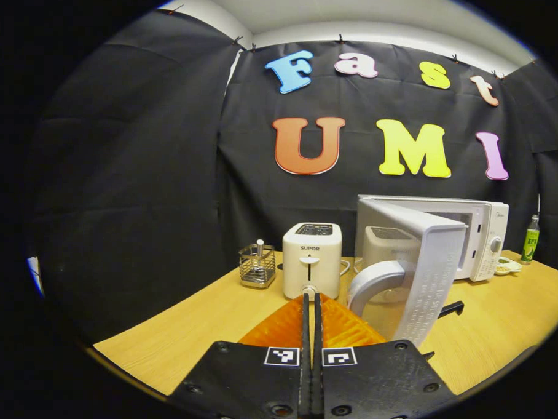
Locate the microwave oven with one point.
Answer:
(482, 232)

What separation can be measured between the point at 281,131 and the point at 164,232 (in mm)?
686

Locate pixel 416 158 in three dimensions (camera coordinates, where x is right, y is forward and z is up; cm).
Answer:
(56.3, 64.9, 25.1)

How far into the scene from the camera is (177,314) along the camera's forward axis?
0.965 feet

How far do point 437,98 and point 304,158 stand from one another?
78.3 centimetres

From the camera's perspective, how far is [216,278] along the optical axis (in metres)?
0.871

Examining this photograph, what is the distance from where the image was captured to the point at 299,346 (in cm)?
7.7

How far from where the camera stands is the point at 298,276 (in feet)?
1.197

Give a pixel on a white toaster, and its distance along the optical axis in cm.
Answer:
(313,259), 35.0 cm

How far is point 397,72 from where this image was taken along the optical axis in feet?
2.048

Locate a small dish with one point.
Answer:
(507,267)

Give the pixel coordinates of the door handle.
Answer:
(372, 282)

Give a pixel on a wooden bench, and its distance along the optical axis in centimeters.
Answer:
[221,319], 30.3 centimeters

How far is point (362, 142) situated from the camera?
0.721 m

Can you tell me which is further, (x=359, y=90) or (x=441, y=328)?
(x=359, y=90)

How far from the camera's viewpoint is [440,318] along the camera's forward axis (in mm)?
218

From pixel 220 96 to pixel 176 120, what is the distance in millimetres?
302

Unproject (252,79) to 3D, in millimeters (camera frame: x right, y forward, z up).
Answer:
(-189, 848, 793)

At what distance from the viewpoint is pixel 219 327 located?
27.5 centimetres

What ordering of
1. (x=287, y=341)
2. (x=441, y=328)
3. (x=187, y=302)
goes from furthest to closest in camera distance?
(x=187, y=302), (x=441, y=328), (x=287, y=341)

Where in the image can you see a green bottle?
(531, 239)

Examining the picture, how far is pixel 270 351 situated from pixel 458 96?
1.258 m

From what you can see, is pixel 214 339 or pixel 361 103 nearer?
pixel 214 339
